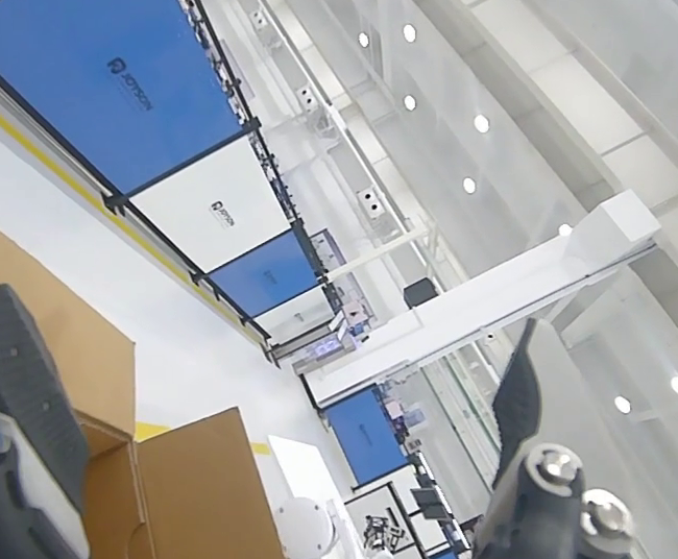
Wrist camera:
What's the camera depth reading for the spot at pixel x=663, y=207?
approx. 5.22 metres
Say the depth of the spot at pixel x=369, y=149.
approx. 8.08 metres
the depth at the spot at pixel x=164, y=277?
approx. 3.63 metres
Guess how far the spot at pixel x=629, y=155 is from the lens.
approx. 5.39 metres
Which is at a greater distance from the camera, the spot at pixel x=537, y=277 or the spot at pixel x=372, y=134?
the spot at pixel x=372, y=134
